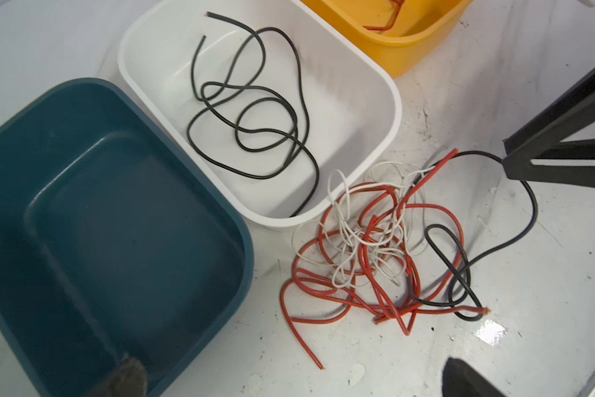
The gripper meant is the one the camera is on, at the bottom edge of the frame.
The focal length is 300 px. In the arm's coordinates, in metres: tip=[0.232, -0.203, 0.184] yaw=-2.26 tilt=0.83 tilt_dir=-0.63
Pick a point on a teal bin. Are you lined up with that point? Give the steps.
Teal bin: pixel (86, 230)
Spot straight below the gripper: (307, 349)
Offset right in the picture ≈ -0.207 m
Offset up in the picture ≈ 0.097 m
Picture right, in the arm's axes = (cos(yaw), sin(yaw)) = (cos(-2.26), sin(-2.26)) = (-0.636, -0.772)
Picture up, in the arm's axes = (-sin(yaw), cos(yaw)) = (0.772, -0.636)
Move = offset right * picture right + offset up * picture up = -0.207 * (-0.636, -0.772) + 0.097 * (0.772, -0.636) = (0.207, 0.098) m
Target = tip + move = (0.232, -0.203) + (0.207, 0.098) = (0.439, -0.105) m
Length of the move = sqrt(0.207^2 + 0.098^2) = 0.229 m
Lined up (within 0.02 m)? 0.229 >= 0.02, so no
